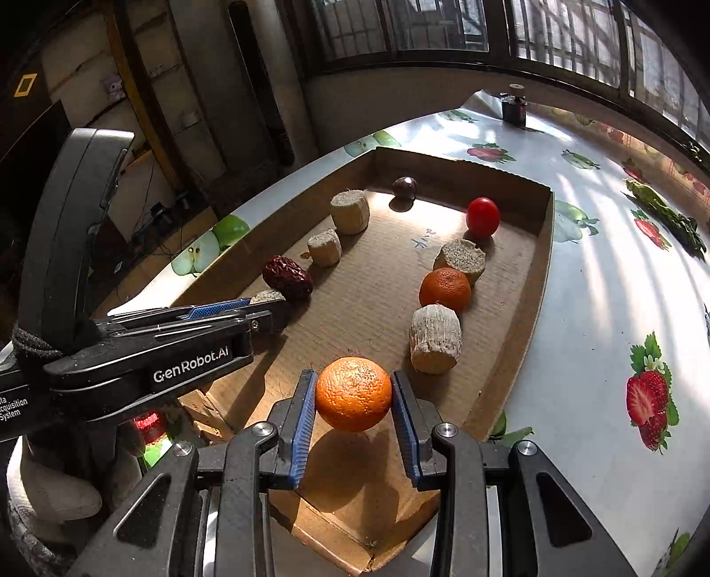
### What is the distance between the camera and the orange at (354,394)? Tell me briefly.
The distance from the camera to the orange at (354,394) is 4.0 in.

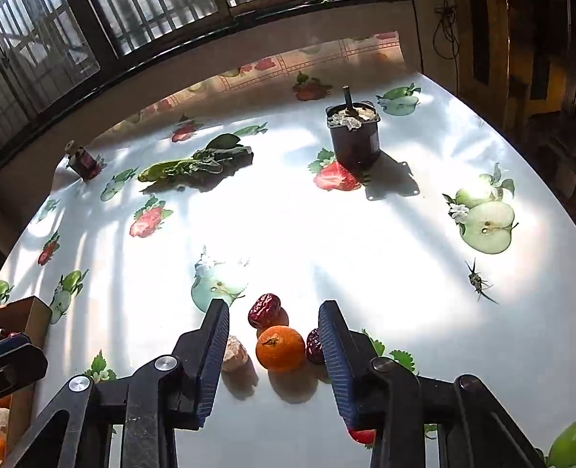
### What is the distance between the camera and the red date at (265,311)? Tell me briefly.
The distance from the camera to the red date at (265,311) is 8.9 in.

